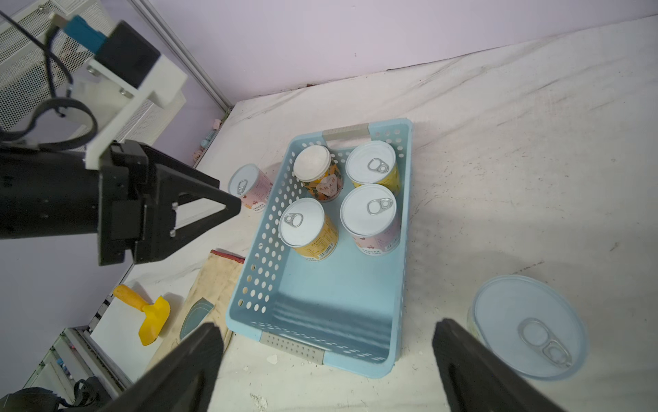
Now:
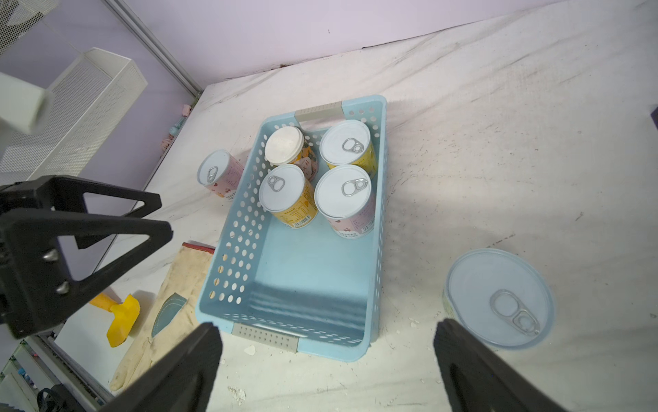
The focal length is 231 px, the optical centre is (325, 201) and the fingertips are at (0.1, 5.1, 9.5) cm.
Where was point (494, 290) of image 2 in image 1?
[522, 318]
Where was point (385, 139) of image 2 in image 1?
[411, 160]
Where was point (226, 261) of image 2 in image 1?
[254, 271]
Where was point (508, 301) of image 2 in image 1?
[538, 330]
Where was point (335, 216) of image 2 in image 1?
[360, 233]
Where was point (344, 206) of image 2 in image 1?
[369, 224]
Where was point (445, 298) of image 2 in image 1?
[470, 322]
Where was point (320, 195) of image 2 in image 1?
[345, 212]
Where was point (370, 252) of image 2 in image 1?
[394, 271]
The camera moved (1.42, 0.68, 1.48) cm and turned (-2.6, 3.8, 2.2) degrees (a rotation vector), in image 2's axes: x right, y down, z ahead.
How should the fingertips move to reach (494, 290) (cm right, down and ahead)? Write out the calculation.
Match in image 1: (522, 318)
Lens distortion: small
With the camera's turn undone = (522, 318) rotated by (2.6, -3.8, -2.2) degrees = (497, 293)
Disparity in x = 497 - 494 = 3 px, too small to triangulate
Depth by eye ≈ 19.6 cm
Right of the camera ≈ 14.4 cm
Down from the camera ≈ 7.1 cm
From the fingertips = (right, down, depth) - fingertips = (14.4, 7.1, 19.6) - (0.1, 5.1, 9.5) = (14.3, 2.0, 10.1) cm
Between the fingers? no
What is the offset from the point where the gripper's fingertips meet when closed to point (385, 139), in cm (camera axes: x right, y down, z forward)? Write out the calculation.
Match in image 1: (411, 160)
Lens distortion: small
With the camera's turn undone = (411, 160) rotated by (2.6, -3.8, -2.2) degrees = (393, 147)
Disparity in x = 393 - 385 = 8 px, too small to triangulate
Depth by eye ≈ 28.2 cm
Right of the camera ≈ 7.4 cm
Down from the camera ≈ -7.0 cm
From the fingertips = (right, down, depth) - fingertips = (7.4, -7.0, 28.2) - (0.1, 5.1, 9.5) = (7.3, -12.1, 18.7) cm
Between the fingers? no
